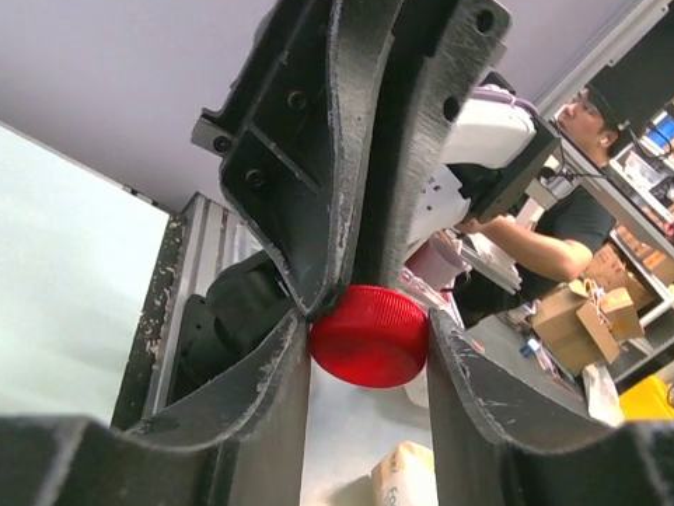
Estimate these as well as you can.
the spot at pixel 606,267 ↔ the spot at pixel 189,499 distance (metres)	4.669
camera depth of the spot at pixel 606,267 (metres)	4.195
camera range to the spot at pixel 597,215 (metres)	1.412
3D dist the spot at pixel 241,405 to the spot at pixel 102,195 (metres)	0.641
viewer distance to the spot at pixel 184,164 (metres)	0.757
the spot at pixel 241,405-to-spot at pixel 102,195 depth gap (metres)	0.579
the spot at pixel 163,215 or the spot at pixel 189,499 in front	spot at pixel 189,499
